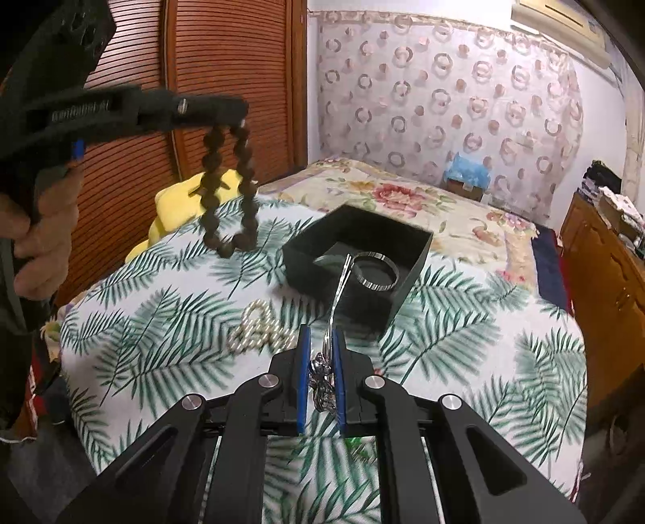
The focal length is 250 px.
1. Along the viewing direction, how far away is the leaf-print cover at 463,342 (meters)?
0.222
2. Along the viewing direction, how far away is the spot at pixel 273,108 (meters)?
1.063
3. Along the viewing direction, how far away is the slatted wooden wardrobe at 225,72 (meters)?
0.732
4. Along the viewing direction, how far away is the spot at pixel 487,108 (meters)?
1.247
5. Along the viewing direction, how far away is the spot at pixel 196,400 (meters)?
0.065
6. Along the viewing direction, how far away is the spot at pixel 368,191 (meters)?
1.183
